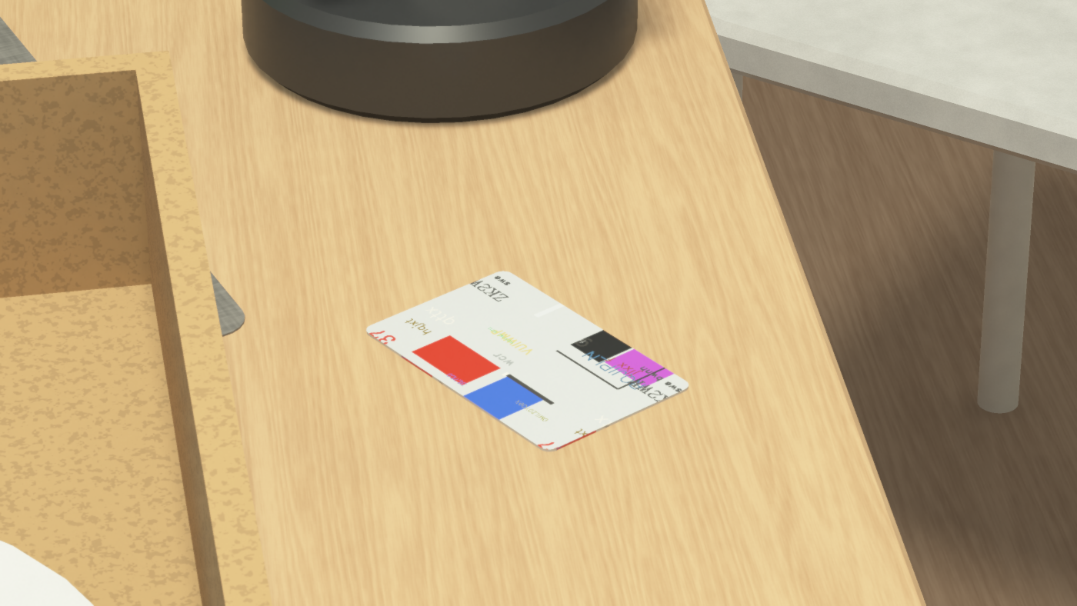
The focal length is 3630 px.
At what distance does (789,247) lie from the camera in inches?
43.64

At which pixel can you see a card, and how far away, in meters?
(527,361), 1.052 meters

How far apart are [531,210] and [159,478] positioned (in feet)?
0.607

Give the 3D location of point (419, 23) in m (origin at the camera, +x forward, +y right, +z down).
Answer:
(1.163, -0.038, -0.090)

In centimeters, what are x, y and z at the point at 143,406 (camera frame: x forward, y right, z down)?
(102.7, -11.2, 2.9)

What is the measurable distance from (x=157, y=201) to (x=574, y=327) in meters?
0.145

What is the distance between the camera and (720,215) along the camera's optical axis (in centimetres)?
112.6

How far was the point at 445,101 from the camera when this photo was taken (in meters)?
1.171

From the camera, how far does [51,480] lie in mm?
995

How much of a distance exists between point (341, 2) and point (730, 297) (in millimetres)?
180

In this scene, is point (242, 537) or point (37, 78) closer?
point (242, 537)

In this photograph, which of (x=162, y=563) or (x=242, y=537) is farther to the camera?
(x=162, y=563)

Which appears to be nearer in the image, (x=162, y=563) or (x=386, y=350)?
(x=162, y=563)

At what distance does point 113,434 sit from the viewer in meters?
1.015

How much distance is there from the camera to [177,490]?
3.250 feet

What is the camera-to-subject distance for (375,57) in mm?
1166

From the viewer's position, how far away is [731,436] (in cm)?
101.8

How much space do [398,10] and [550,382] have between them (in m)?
0.181
